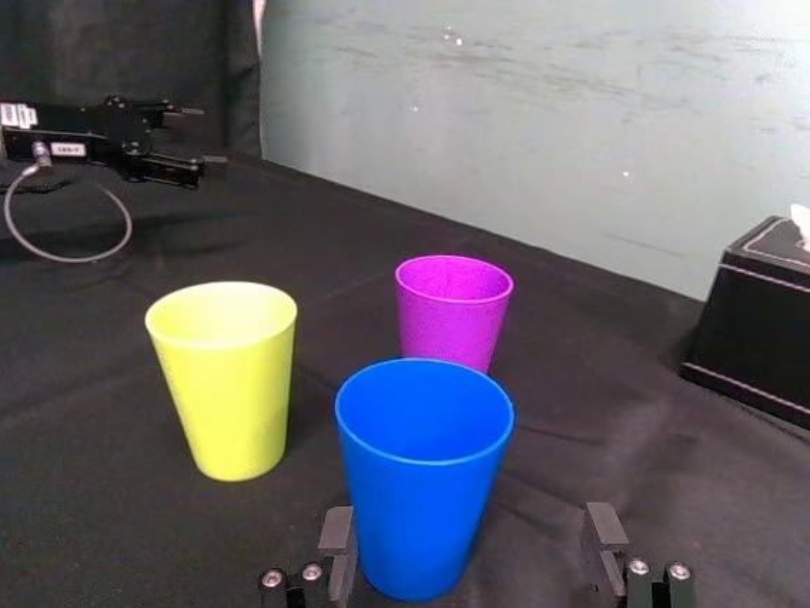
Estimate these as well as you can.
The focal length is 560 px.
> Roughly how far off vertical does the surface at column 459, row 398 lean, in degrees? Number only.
11
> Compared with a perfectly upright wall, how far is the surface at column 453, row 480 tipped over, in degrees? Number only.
8
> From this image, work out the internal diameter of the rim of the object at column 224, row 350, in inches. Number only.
2
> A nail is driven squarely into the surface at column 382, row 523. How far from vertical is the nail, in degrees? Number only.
81
